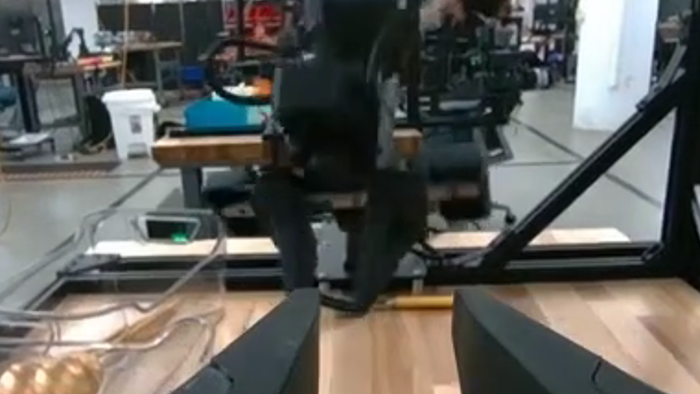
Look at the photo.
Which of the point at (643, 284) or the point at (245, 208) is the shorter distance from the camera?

The point at (245, 208)

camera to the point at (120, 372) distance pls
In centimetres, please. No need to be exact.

53 centimetres

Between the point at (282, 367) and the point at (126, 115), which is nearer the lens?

The point at (282, 367)

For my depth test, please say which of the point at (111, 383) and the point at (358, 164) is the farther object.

The point at (111, 383)

